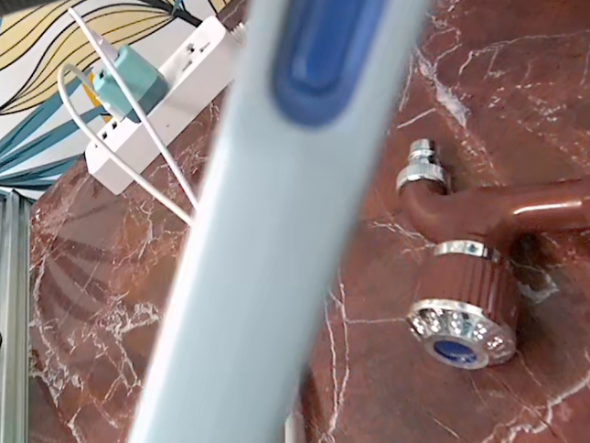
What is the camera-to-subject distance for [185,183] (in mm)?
455

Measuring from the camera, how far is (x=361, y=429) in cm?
28.0

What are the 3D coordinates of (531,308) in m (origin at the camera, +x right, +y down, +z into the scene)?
(0.088, 0.031, 0.267)

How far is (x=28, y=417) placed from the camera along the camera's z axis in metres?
0.423

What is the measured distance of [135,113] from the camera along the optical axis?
0.478 meters

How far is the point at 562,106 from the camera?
307 mm

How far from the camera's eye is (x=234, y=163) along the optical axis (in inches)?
1.66

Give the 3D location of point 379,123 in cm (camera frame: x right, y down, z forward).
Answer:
(0.5, -0.6, 4.2)

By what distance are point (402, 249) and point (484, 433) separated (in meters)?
0.090

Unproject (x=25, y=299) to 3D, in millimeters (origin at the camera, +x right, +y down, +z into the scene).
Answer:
(-245, 66, 526)

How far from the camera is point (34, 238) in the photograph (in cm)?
56.4

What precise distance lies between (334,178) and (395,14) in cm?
1.1

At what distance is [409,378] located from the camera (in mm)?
281

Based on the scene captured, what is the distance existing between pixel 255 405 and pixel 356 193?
0.056ft

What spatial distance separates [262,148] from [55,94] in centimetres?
64.2

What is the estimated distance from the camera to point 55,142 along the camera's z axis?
64.6cm
